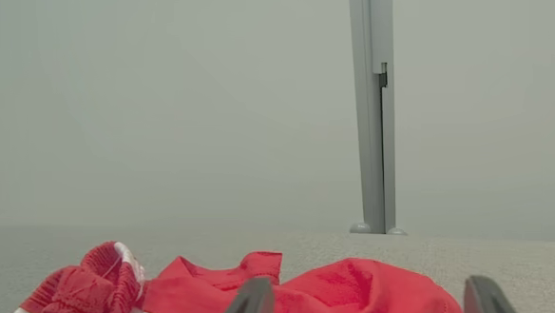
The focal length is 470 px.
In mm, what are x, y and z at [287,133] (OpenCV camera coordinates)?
(17, -36, 819)

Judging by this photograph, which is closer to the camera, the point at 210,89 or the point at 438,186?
the point at 438,186

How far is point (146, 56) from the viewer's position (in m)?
0.873

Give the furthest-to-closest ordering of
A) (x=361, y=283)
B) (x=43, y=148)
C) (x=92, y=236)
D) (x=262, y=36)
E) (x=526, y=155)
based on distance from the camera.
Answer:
(x=43, y=148), (x=262, y=36), (x=526, y=155), (x=92, y=236), (x=361, y=283)

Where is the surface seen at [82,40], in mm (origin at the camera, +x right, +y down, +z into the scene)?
(-325, -189, 909)

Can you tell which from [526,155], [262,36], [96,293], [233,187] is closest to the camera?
[96,293]

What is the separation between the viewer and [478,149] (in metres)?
0.691

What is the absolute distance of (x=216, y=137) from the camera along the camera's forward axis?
869 millimetres

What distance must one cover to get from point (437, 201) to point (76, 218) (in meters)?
0.735

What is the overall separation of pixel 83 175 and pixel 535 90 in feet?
2.722

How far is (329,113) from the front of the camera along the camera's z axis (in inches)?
30.85

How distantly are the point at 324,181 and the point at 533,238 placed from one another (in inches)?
14.17

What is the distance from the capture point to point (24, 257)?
0.508 metres

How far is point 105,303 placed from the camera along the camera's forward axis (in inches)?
9.45

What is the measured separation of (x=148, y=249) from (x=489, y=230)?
523 millimetres

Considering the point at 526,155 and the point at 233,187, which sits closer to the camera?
the point at 526,155

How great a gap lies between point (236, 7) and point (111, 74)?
0.869 feet

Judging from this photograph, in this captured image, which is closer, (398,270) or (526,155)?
(398,270)

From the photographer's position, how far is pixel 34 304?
26.8 cm

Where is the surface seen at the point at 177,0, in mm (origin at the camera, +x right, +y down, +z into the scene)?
(-151, -236, 825)

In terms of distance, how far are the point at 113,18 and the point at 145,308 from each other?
0.705 meters

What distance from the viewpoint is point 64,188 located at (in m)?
1.027

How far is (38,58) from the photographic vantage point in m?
0.953
